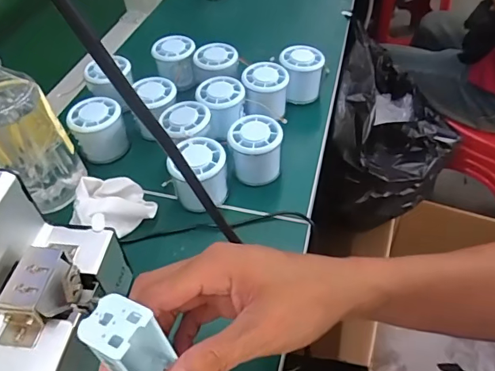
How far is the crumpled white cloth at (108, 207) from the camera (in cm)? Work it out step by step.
Edge pixels: (73, 207), (158, 207)
True size: about 8.5 cm
Size in pixels = 158 - 73 = 85 px
Focal length: about 430 px
Depth = focal length * true size / size in pixels = 430 * 8.5 / 85 = 43.0 cm
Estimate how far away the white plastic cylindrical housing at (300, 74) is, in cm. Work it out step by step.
Edge pixels: (302, 44), (302, 105)
True size: about 7.9 cm
Size in pixels = 105 - 44 = 61 px
Depth = focal length * true size / size in pixels = 430 * 7.9 / 61 = 55.7 cm
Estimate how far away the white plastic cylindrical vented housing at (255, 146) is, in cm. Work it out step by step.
Edge pixels: (255, 114), (255, 186)
True size: about 7.7 cm
Size in pixels = 186 - 114 = 72 px
Depth = focal length * true size / size in pixels = 430 * 7.7 / 72 = 46.0 cm
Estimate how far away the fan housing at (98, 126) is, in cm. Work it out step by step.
Edge pixels: (84, 99), (115, 161)
True size: about 7.9 cm
Size in pixels = sqrt((115 - 84)^2 + (161 - 99)^2) = 69 px
Depth = focal length * true size / size in pixels = 430 * 7.9 / 69 = 49.2 cm
